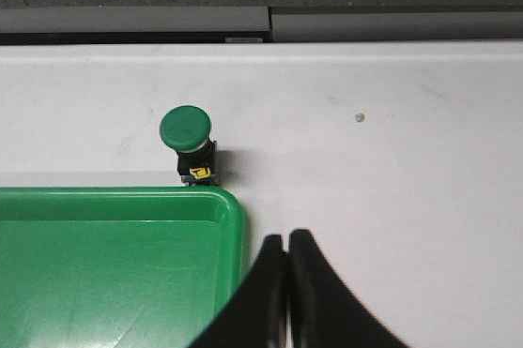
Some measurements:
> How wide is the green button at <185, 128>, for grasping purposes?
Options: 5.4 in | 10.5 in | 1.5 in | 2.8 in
1.5 in
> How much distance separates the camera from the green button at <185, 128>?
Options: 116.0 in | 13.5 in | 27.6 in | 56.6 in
13.5 in
